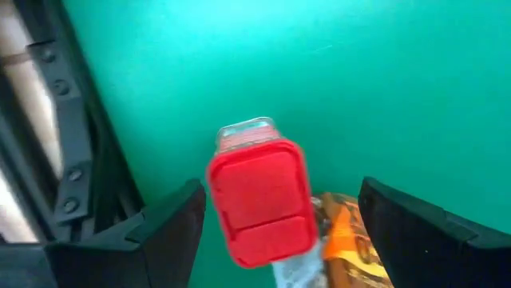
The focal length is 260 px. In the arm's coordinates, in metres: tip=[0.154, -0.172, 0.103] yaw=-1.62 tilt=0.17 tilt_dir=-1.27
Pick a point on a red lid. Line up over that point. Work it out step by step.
Red lid: at (258, 178)
Going straight down, the gripper lands at: (273, 175)
Gap right in the image: about -0.007 m
Gap up in the image: about -0.001 m
Image right, in the arm's axes = (cos(yaw), sin(yaw)) = (cos(-1.62), sin(-1.62)) = (-0.049, -0.999)
Image up, in the arm's axes = (-sin(yaw), cos(yaw)) = (0.999, -0.049)
Move = gap right * image right + gap up * image up = -0.007 * (-0.049, -0.999) + (-0.001) * (0.999, -0.049) = (-0.001, 0.007) m
New position = tip + move = (0.154, -0.172) + (-0.001, 0.007) = (0.153, -0.165) m
Distance to move = sqrt((-0.001)^2 + 0.007^2) = 0.007 m
Lined up to begin with (within 0.02 m)? 0.007 < 0.02, so yes
